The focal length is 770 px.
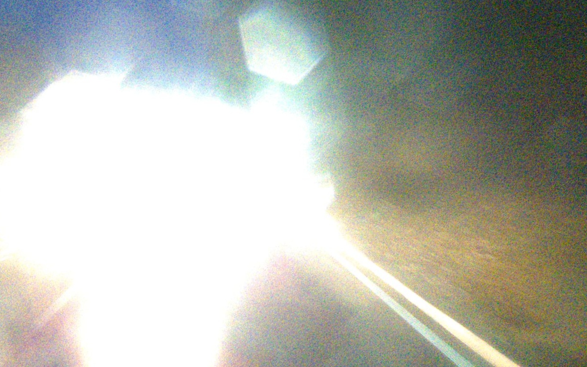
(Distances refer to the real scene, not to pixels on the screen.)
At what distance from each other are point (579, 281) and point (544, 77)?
953 cm

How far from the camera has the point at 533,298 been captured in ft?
26.0

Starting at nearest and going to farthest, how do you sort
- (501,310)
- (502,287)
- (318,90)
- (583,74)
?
(501,310) → (502,287) → (583,74) → (318,90)

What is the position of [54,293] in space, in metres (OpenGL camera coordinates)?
(-2.53, -1.12, -8.07)

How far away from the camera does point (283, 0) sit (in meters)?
32.5

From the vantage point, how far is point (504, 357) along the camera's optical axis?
600 centimetres

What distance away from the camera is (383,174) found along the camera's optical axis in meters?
18.5

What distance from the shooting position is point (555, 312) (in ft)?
24.1

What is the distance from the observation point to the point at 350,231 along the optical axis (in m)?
15.1

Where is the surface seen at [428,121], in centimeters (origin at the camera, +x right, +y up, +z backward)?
(359, 159, -2068)

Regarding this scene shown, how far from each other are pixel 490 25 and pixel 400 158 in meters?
3.57

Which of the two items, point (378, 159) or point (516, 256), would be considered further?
point (378, 159)

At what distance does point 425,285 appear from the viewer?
29.6 feet

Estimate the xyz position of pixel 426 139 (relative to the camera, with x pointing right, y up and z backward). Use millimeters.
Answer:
(3234, 1029, -18892)

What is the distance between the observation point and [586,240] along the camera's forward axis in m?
8.70

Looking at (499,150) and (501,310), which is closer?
(501,310)

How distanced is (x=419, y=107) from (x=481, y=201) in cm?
937

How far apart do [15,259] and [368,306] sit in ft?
19.3

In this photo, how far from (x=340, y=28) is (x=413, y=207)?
20.0 metres

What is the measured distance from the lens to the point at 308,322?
6.98 meters

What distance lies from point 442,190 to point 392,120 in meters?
10.4

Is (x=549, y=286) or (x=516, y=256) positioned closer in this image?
(x=549, y=286)

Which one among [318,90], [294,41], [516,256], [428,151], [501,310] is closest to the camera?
[501,310]
